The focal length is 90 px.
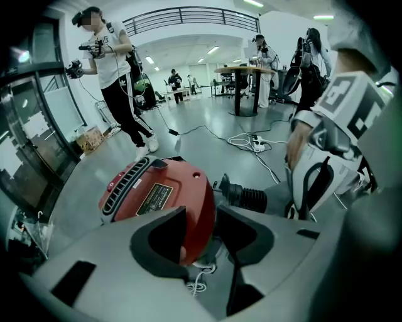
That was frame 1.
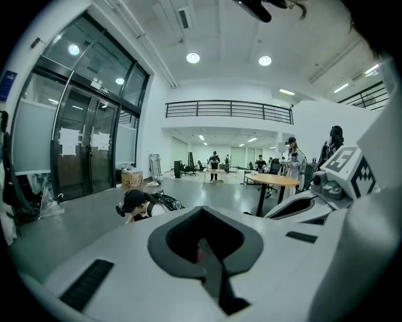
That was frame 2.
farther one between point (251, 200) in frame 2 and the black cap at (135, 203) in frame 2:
point (251, 200) in frame 2
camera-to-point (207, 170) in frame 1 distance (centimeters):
76.4
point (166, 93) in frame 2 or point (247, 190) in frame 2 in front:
point (247, 190) in frame 2
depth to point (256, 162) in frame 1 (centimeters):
75.1
